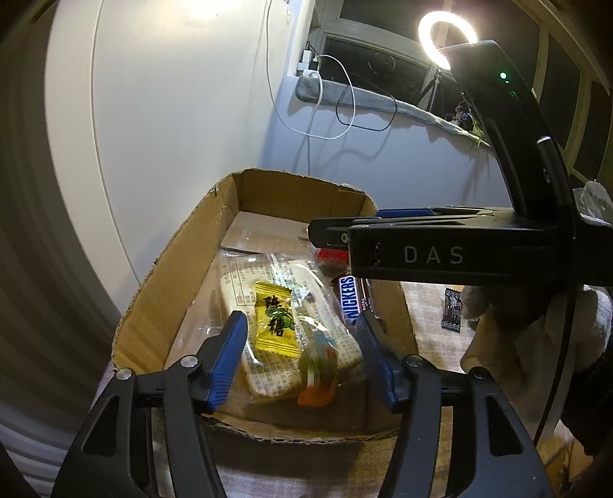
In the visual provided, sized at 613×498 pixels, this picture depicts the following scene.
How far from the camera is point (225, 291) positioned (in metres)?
0.163

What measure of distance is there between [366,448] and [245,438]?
0.085m

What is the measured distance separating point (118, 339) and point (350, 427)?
0.527 feet

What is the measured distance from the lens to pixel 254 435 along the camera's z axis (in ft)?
0.259

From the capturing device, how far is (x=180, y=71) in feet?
0.493

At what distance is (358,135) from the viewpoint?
63.4 centimetres

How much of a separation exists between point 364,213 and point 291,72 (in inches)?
23.50

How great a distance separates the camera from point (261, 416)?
13.1 cm

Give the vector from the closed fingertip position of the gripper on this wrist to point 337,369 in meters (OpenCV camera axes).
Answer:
(0.022, 0.037, 0.004)

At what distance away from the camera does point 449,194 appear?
703 millimetres

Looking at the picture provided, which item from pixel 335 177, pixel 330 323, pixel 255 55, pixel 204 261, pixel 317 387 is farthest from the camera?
pixel 335 177

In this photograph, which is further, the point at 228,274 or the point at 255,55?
the point at 255,55

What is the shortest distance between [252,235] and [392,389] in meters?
0.228

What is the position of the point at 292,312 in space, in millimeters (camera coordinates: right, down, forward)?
(-6, 39, 156)

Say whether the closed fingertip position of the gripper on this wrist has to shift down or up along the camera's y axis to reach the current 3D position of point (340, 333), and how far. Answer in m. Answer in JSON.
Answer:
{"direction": "down", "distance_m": 0.020}

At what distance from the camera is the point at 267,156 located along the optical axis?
2.192 feet

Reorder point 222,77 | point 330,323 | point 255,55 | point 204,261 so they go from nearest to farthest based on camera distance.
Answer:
point 330,323 < point 204,261 < point 222,77 < point 255,55

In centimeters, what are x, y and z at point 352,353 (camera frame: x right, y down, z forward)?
(3.4, 6.6, 14.5)

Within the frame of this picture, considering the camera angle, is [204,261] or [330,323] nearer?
[330,323]

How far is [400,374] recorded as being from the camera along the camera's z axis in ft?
0.229

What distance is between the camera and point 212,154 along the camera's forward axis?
0.981 ft

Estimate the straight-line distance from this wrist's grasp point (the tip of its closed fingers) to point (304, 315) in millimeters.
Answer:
28

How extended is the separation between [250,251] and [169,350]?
0.132 meters

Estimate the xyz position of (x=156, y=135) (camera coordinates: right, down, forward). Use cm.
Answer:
(-12.9, -10.6, 16.1)

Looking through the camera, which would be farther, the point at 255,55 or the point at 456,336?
the point at 255,55

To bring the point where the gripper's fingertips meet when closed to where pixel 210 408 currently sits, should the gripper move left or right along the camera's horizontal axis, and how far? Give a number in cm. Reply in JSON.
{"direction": "left", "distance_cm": 2.9}

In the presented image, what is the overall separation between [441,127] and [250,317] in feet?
2.502
